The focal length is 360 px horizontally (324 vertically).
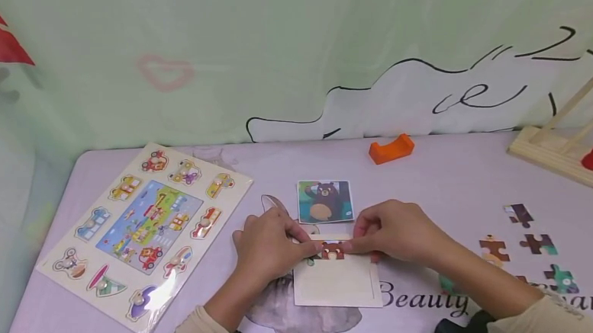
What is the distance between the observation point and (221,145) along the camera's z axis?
2.127 feet

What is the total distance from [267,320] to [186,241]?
0.557ft

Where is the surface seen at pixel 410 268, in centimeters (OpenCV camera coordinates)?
(14.8, 15.0, 51.0)

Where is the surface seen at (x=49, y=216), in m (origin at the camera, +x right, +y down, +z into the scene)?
(-0.409, 0.091, 0.551)

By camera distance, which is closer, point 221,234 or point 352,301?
point 352,301

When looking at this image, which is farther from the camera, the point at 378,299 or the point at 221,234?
the point at 221,234

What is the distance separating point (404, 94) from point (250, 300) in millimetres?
395

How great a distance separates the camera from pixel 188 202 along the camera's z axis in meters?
0.569

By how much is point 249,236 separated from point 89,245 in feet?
0.868

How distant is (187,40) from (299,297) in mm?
387

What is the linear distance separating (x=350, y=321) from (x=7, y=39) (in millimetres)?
601

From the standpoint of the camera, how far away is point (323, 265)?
0.511m

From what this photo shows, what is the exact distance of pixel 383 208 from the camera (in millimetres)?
481

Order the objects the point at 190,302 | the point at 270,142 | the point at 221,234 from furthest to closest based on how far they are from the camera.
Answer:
the point at 270,142 → the point at 221,234 → the point at 190,302

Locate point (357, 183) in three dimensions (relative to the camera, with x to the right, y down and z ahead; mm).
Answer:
(92, 29, 591)

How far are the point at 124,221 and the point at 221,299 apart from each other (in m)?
0.253

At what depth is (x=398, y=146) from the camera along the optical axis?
0.608m

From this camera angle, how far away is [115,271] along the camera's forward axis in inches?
19.58

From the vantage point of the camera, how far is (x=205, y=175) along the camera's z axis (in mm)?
598

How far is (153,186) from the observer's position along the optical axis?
0.587m

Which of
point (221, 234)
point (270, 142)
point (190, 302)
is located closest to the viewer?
point (190, 302)

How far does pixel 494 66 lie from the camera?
504mm
